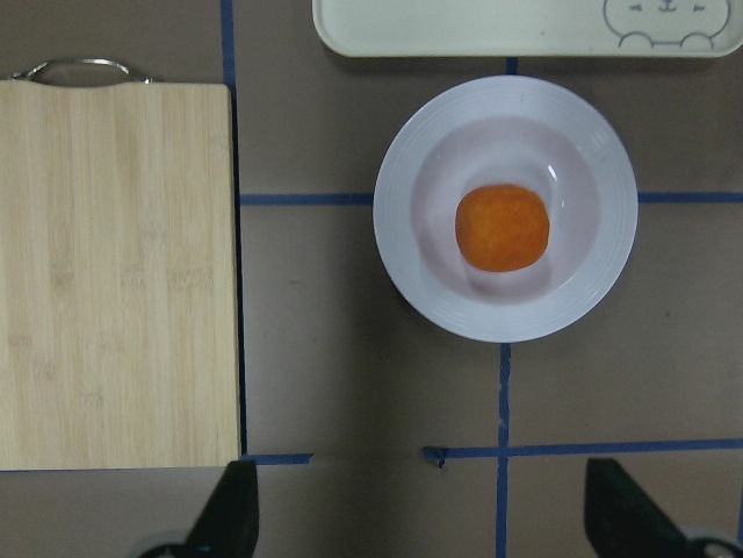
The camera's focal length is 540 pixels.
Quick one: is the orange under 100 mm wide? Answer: yep
